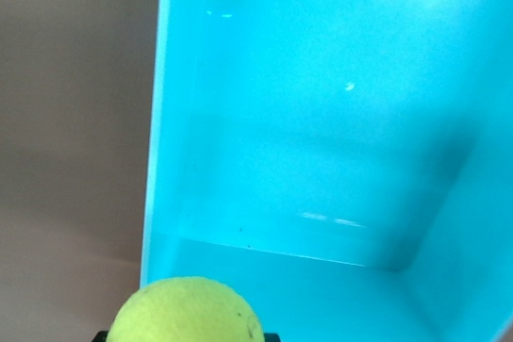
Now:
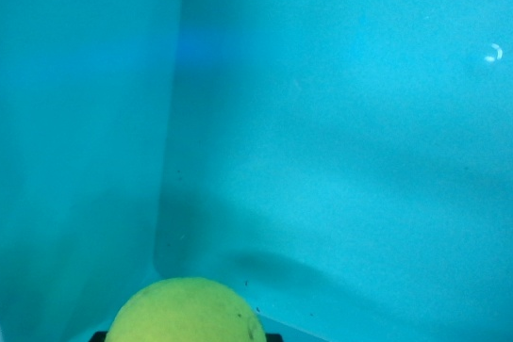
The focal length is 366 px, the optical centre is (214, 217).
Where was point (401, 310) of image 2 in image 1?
[335, 225]
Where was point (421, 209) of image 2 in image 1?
[336, 164]
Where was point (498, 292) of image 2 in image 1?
[380, 202]
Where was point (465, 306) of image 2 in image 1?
[366, 214]
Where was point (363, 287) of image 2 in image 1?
[313, 216]
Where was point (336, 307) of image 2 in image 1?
[299, 233]
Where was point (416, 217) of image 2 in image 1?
[334, 168]
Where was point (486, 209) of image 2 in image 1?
[366, 158]
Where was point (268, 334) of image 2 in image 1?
on the gripper
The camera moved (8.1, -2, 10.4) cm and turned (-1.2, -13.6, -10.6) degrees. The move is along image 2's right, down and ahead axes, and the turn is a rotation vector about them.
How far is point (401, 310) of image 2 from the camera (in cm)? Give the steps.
In image 1: (335, 225)
Lens distortion: small
Without the rotation = (335, 225) rotated by (1.2, 13.6, 10.6) degrees = (438, 251)
Shift in y = 251 - 310 = -59 px
Pixels from centre = 251 - 217 = 34 px
Depth = (focal length * move down - pixels from centre * move ahead) / shift = (366 * (-2) - 34 * 10.4) / (-59) = (-732 - 353.6) / (-59) = -1085.6 / (-59) = 18.4 cm
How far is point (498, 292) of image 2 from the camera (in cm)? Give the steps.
In image 1: (380, 202)
Lens distortion: small
Without the rotation = (380, 202) rotated by (1.2, 13.6, 10.6) degrees = (500, 236)
Shift in y = 236 - 292 = -56 px
Pixels from centre = 236 - 217 = 19 px
Depth = (focal length * move down - pixels from centre * move ahead) / shift = (366 * (-2) - 19 * 10.4) / (-56) = (-732 - 197.6) / (-56) = -929.6 / (-56) = 16.6 cm
